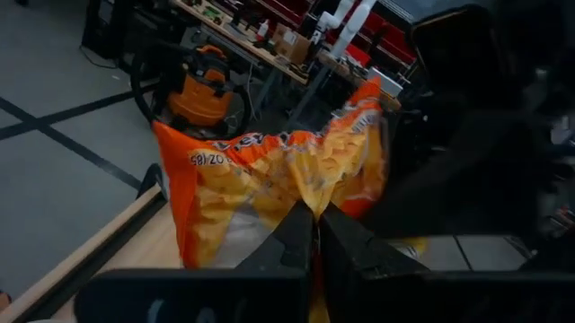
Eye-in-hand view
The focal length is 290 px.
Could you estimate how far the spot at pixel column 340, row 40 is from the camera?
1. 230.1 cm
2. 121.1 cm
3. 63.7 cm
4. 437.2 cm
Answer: 1. 230.1 cm
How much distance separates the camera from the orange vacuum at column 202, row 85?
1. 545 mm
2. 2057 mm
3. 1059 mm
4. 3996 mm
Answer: 2. 2057 mm
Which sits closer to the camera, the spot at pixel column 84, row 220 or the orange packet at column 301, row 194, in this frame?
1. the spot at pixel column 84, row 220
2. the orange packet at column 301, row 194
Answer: 2. the orange packet at column 301, row 194
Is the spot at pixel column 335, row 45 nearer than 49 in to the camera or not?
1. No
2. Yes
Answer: 1. No
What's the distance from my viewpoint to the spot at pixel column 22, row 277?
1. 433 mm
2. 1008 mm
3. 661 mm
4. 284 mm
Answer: 2. 1008 mm
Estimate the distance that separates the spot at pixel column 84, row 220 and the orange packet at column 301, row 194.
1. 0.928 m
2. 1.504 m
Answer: 2. 1.504 m
